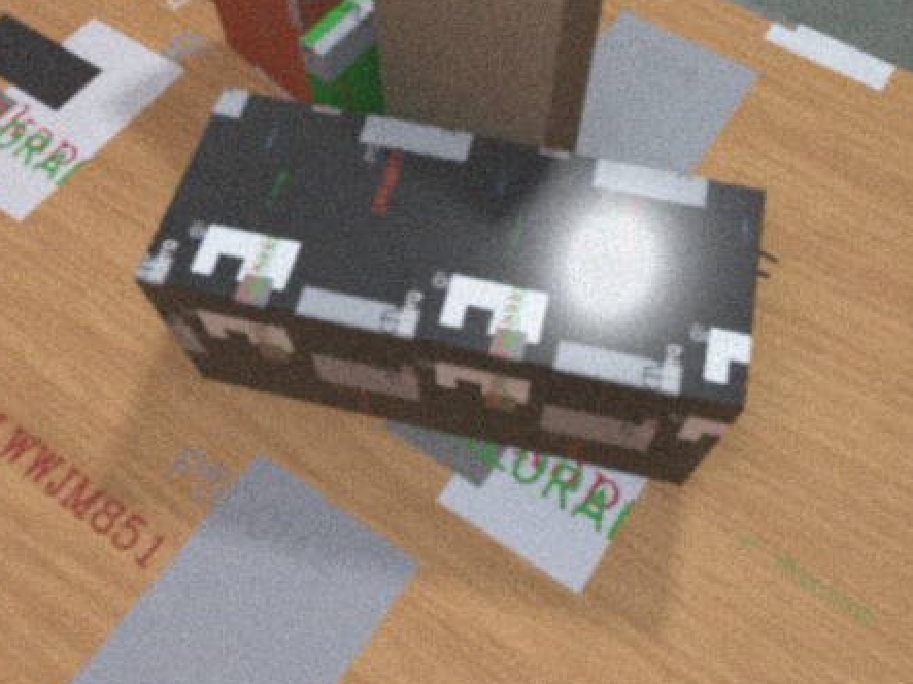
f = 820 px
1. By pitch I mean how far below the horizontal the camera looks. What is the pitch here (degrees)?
63
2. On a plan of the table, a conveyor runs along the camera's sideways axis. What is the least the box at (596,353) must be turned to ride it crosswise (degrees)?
75
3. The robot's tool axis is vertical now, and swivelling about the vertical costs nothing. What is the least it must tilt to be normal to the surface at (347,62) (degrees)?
90
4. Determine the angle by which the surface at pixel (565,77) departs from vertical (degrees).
0
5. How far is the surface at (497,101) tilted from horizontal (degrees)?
90
